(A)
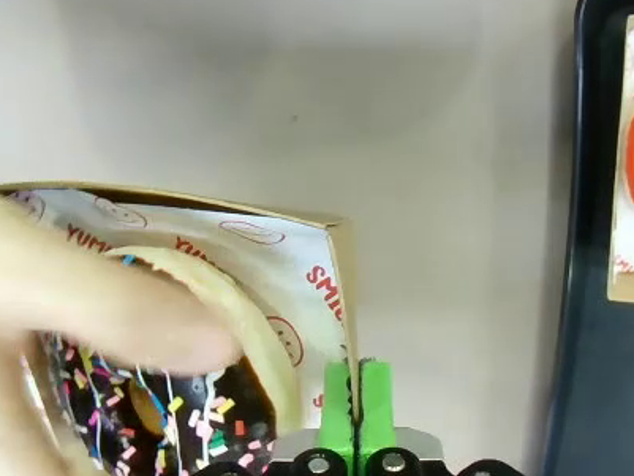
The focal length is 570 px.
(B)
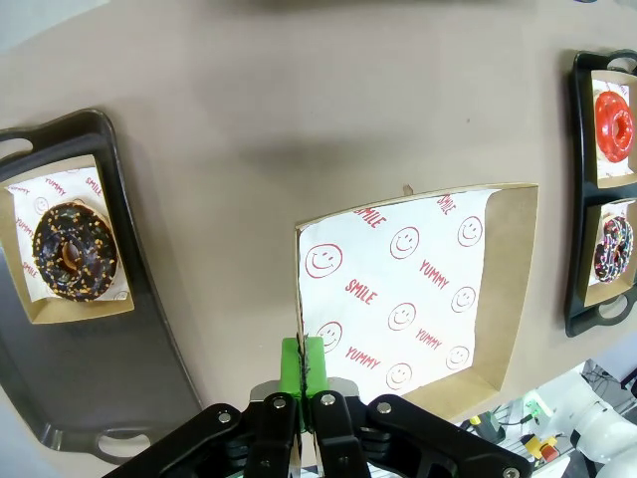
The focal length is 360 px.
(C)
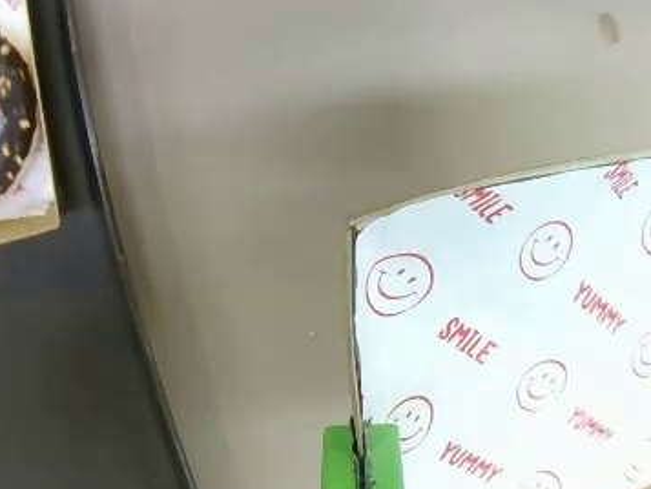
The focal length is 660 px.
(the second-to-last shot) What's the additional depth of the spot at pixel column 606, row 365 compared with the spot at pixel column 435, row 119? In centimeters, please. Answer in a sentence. Along the optical axis, the spot at pixel column 606, row 365 lies beyond the spot at pixel column 435, row 119 by 120.2 cm.
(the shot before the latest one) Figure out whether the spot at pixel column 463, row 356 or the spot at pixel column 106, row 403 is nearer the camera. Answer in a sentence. In the depth comparison of the spot at pixel column 106, row 403 and the spot at pixel column 463, row 356, the closer one is the spot at pixel column 463, row 356.
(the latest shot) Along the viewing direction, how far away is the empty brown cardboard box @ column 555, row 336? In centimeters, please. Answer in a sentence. The empty brown cardboard box @ column 555, row 336 appears at a camera distance of 16.7 cm.
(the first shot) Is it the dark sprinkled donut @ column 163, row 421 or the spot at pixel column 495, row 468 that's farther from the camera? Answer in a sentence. Of the dark sprinkled donut @ column 163, row 421 and the spot at pixel column 495, row 468, the one sitting further away is the dark sprinkled donut @ column 163, row 421.
